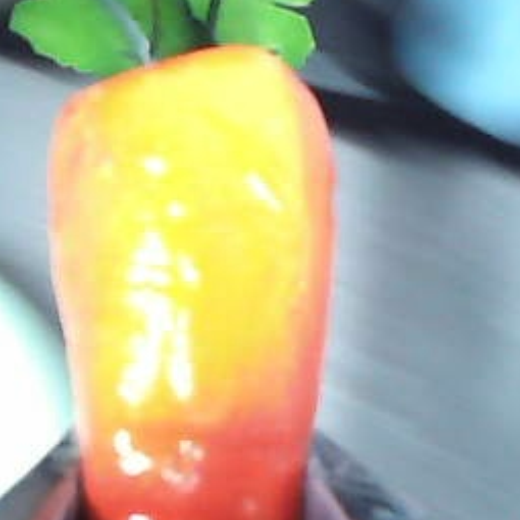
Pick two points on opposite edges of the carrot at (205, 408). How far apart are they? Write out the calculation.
Real span ≈ 2.9 cm
Edge pixels: (76, 408), (313, 408)
Apparent span = 313 − 76 = 237 px
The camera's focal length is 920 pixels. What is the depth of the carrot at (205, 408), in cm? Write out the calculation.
Distance from the camera = focal length × real span ÷ apparent span = 920 × 2.9 ÷ 237 = 11.3 cm
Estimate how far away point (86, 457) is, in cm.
11.3
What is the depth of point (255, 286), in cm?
10.7
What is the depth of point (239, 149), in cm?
11.0
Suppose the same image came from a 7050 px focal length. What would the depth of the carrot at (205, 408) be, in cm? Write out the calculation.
Distance from the camera = focal length × real span ÷ apparent span = 7050 × 2.9 ÷ 237 = 86.3 cm
